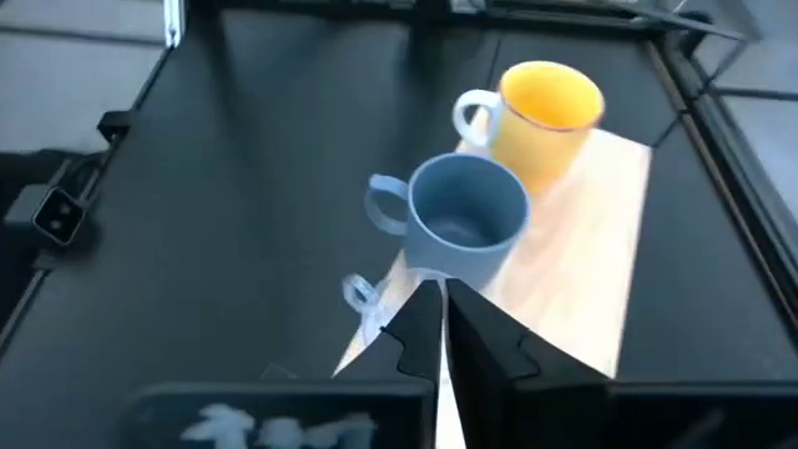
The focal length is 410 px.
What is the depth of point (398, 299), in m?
0.332
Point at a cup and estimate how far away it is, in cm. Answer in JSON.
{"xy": [544, 107], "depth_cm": 35.6}
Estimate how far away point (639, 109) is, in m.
0.535
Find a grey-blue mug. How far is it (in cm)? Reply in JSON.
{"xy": [461, 226], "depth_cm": 36.4}
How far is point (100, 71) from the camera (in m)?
1.578
